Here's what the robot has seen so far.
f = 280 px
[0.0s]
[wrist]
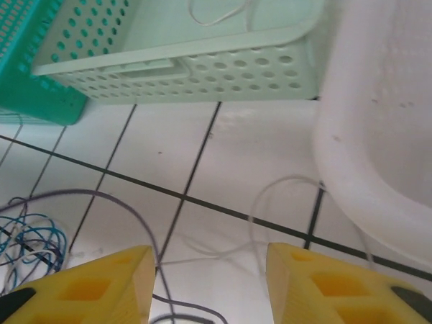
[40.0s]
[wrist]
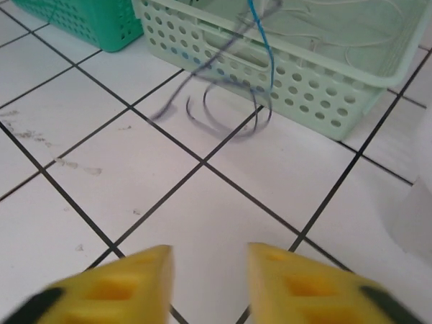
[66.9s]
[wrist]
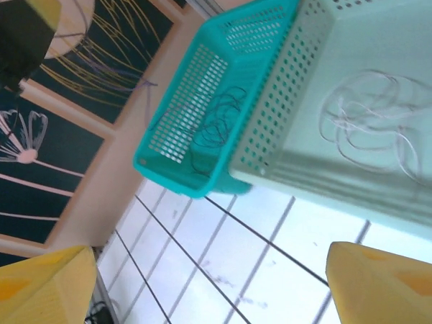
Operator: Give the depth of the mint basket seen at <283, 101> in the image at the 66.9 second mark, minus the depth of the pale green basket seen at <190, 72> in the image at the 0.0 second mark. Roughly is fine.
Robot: 22 centimetres
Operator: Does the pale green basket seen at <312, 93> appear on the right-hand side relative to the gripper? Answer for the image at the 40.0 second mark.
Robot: yes
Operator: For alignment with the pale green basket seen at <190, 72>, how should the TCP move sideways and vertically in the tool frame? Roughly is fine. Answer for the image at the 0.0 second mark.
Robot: 1 centimetre left, then 3 centimetres up
